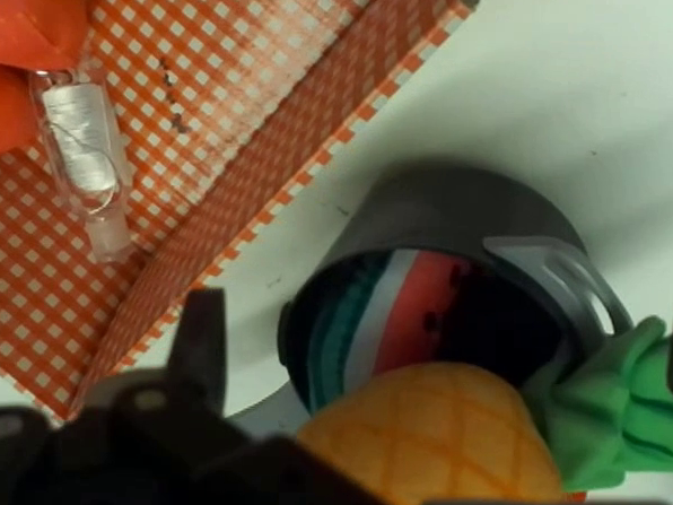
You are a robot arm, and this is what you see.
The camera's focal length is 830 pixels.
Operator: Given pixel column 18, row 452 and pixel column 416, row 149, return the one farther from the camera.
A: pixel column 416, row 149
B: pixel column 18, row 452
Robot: A: pixel column 416, row 149
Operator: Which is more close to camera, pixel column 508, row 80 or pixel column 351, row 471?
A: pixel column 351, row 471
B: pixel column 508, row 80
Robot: A: pixel column 351, row 471
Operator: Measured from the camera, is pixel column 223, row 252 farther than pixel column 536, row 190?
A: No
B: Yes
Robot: A: No
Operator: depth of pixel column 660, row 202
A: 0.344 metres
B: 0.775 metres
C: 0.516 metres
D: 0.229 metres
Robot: A: 0.344 metres
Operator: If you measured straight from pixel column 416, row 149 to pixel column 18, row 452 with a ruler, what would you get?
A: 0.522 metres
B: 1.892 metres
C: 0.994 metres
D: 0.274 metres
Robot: D: 0.274 metres
